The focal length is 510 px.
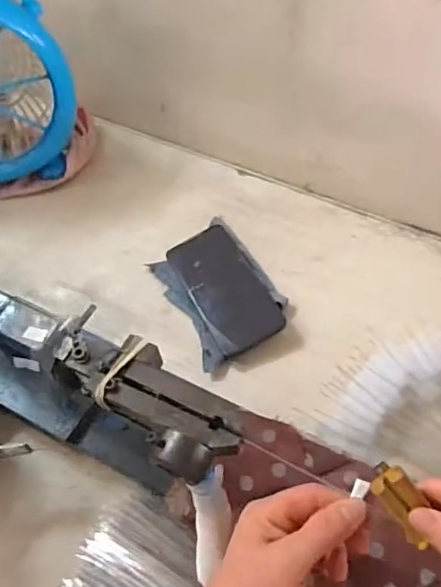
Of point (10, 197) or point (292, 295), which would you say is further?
point (10, 197)

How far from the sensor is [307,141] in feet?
2.059

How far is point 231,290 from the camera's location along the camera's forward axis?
570 millimetres

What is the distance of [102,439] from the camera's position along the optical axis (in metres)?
0.472

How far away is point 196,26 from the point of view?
58.8cm

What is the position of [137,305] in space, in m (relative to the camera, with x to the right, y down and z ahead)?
(-0.095, 0.014, 0.595)

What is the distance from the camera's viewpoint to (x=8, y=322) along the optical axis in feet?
1.324

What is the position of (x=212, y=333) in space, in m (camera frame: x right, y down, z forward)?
(-0.008, 0.044, 0.555)

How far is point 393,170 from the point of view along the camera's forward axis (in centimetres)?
59.1

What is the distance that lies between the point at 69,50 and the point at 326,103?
0.366 meters

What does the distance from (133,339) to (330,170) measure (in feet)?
1.240

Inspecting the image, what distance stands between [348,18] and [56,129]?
378mm

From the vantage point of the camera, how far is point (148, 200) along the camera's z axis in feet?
2.196

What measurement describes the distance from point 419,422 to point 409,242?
229 millimetres

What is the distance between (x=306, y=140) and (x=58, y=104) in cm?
30.7

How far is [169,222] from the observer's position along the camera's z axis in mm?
657

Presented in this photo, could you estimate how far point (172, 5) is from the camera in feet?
1.902

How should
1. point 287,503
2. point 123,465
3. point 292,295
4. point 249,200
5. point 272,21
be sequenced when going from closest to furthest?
point 287,503 → point 123,465 → point 272,21 → point 292,295 → point 249,200

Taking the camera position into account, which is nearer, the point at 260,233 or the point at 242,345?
the point at 242,345

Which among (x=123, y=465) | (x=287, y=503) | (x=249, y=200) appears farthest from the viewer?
(x=249, y=200)

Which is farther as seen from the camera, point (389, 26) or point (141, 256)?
point (141, 256)

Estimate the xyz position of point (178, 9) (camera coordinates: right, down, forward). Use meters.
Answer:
(-0.047, -0.317, 0.582)

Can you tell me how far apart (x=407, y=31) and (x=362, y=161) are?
6.38 inches
